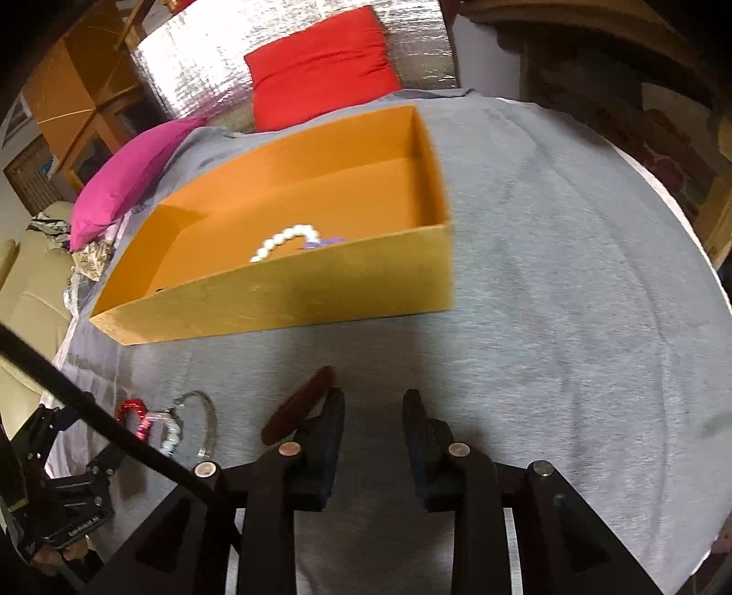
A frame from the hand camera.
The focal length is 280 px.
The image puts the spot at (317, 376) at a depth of 15.1 cm.
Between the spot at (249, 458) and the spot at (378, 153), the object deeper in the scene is the spot at (378, 153).
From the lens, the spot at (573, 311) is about 13.6 cm away.
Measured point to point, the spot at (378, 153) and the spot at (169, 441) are 32.3 cm apart.
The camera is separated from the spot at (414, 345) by 15.3 cm.
